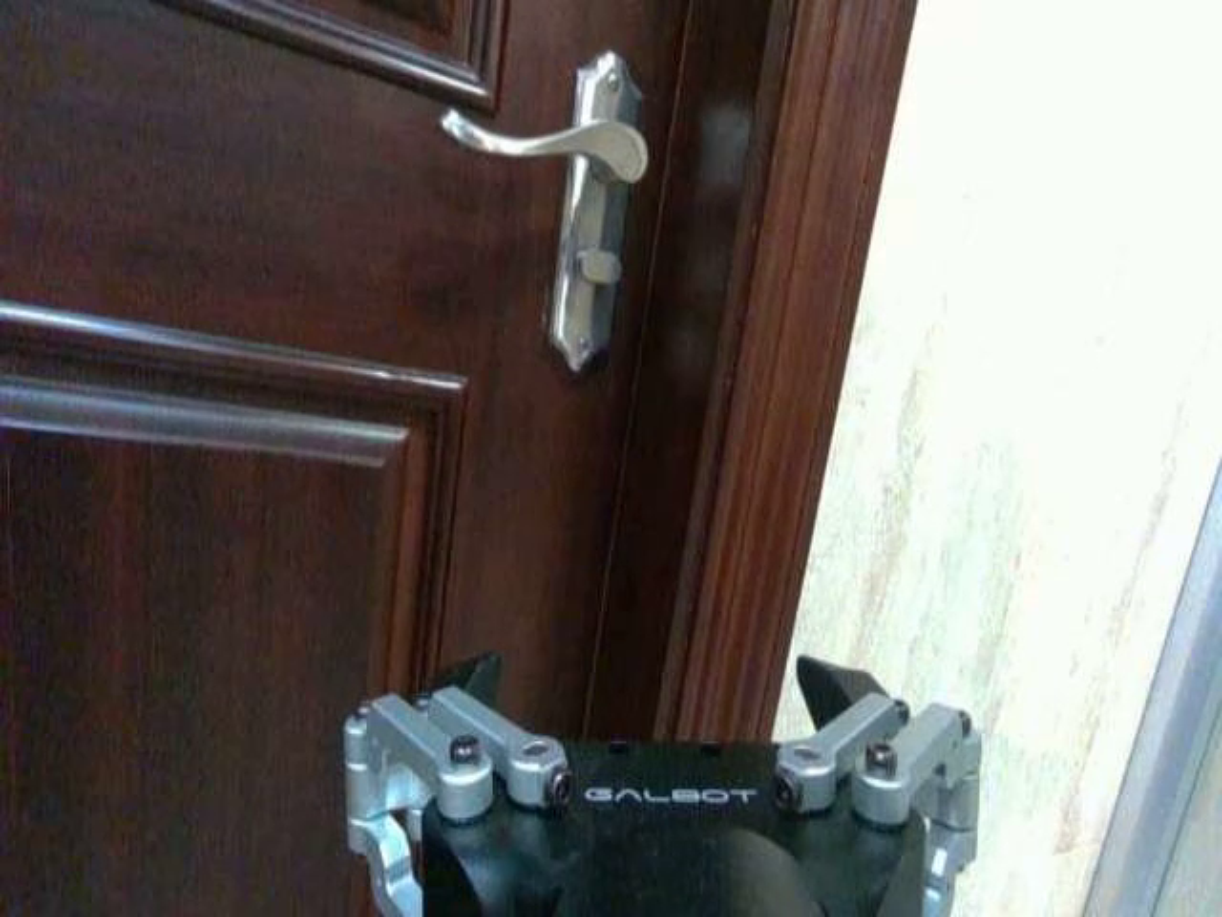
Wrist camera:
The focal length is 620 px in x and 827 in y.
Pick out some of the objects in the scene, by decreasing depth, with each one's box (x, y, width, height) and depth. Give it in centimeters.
1. brown wooden door: [0, 0, 685, 915]; 37.0 cm
2. silver door handle: [441, 52, 208, 321]; 35.7 cm

